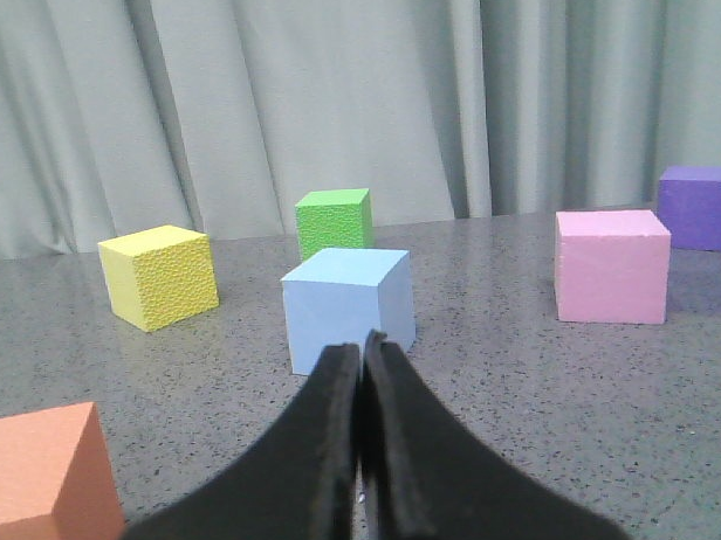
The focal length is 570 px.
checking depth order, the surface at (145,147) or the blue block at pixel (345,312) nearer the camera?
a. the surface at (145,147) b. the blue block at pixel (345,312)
b
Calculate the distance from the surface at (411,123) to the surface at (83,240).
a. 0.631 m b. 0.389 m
b
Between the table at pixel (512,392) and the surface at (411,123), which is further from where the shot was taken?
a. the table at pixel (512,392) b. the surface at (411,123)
b
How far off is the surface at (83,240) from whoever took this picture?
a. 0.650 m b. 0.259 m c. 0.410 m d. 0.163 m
a
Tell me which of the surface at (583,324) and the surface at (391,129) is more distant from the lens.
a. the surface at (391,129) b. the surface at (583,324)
a
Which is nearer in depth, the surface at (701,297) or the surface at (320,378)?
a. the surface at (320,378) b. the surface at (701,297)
a
